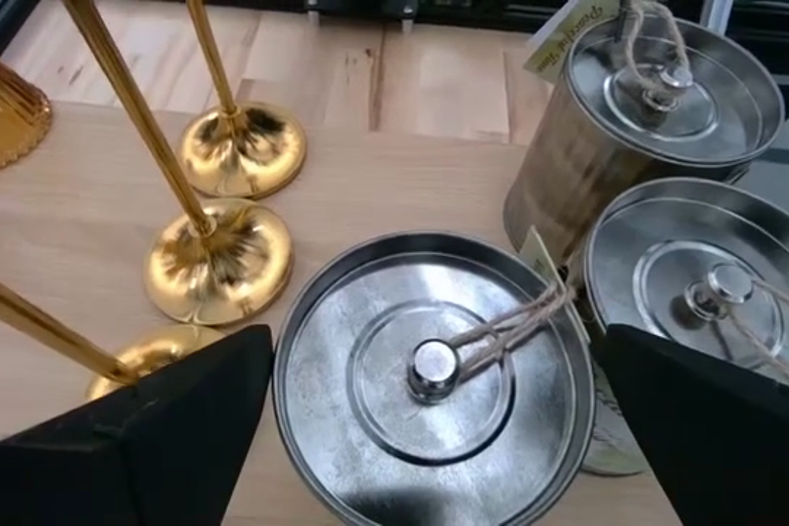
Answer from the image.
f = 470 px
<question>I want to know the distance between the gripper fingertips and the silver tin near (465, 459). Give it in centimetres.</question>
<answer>approx 2.4 centimetres</answer>
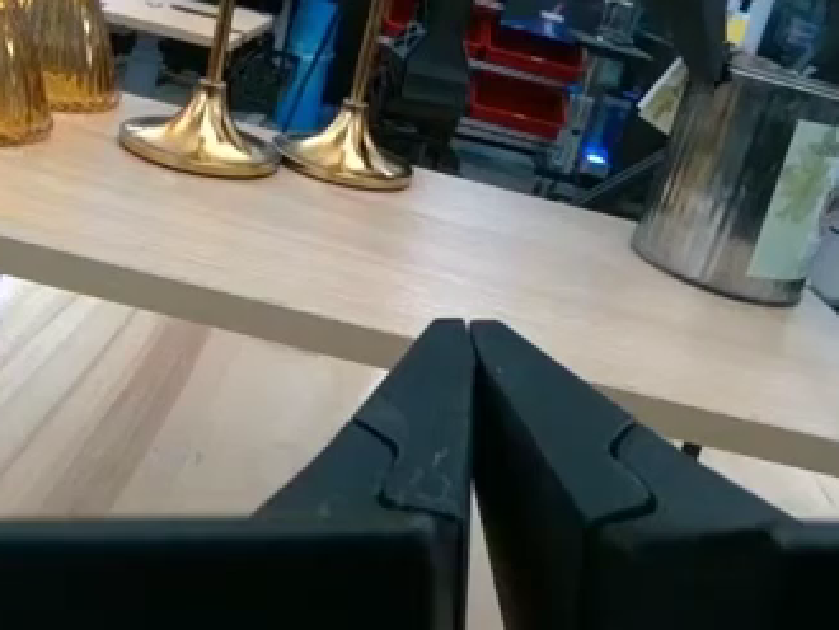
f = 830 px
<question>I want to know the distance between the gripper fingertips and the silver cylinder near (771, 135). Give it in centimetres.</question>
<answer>approx 26.0 centimetres</answer>
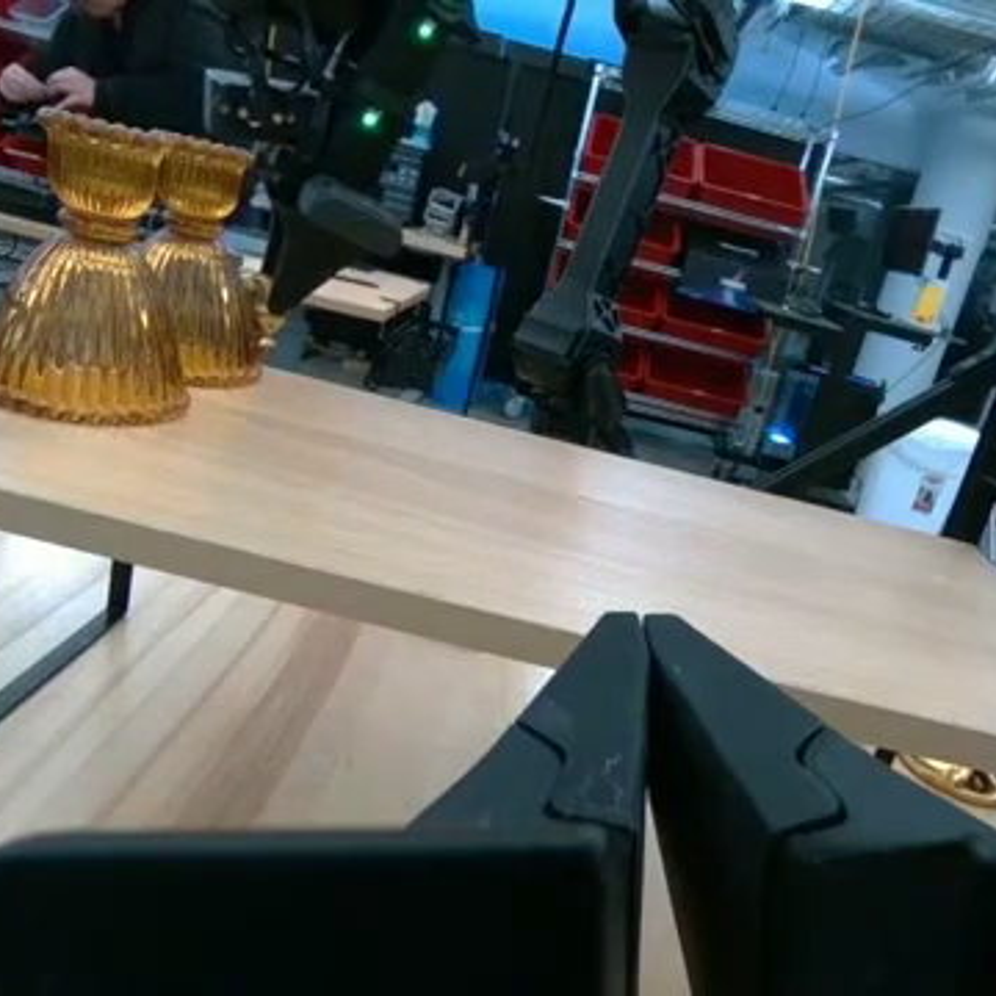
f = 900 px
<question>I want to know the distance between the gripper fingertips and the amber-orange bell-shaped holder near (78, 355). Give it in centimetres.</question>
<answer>approx 25.1 centimetres</answer>
